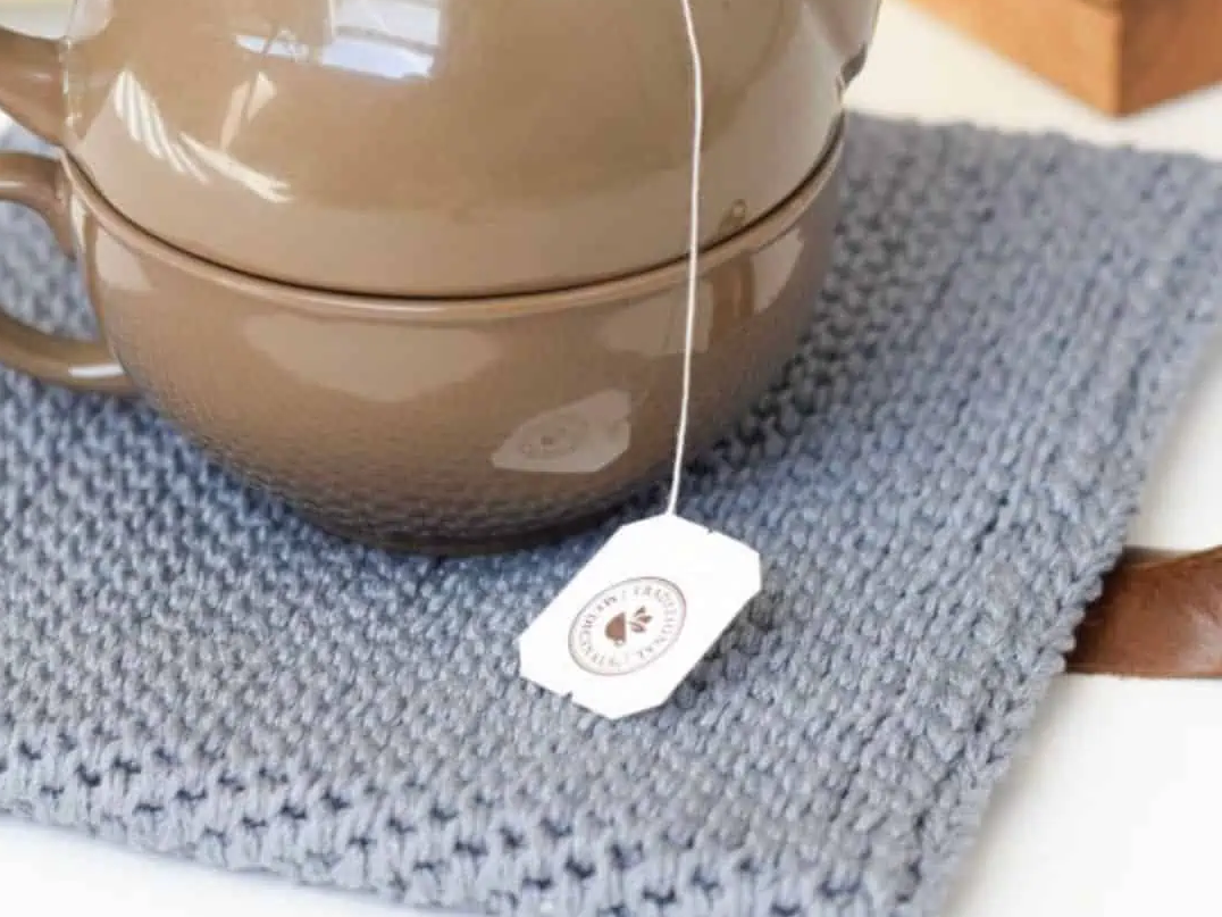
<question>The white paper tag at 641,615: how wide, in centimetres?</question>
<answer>2.3cm</answer>
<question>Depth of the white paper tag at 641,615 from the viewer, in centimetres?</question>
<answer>48.4cm</answer>
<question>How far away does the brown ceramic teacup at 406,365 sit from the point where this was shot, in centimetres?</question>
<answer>46.5cm</answer>
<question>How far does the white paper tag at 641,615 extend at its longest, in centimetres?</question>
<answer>3.7cm</answer>
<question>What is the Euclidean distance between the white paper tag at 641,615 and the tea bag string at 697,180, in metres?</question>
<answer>0.068m</answer>
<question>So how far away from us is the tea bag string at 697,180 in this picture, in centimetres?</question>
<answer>46.5cm</answer>
